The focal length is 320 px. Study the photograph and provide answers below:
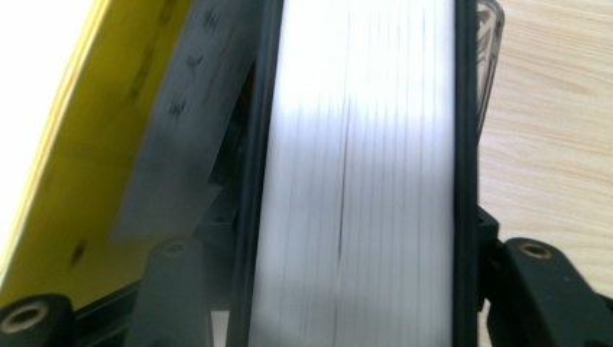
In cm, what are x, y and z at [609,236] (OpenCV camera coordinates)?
(23.6, 4.9, 24.4)

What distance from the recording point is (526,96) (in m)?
0.259

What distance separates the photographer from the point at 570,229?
0.246 m

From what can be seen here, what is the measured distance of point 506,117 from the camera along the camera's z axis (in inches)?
10.18

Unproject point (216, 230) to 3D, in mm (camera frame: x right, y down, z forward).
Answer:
(-22, 14, 75)

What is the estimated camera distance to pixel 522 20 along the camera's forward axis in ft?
0.870

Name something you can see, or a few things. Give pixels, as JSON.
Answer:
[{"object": "yellow book", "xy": [94, 143]}]

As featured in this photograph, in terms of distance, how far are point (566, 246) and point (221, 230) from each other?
0.937ft

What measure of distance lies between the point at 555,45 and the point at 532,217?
0.477 ft

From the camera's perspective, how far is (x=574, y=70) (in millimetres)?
258

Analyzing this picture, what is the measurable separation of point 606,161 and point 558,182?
4.0 centimetres

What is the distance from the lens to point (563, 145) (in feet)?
0.829

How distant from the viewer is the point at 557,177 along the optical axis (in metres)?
0.251

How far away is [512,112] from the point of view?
258 mm

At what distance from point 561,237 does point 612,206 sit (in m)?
0.046
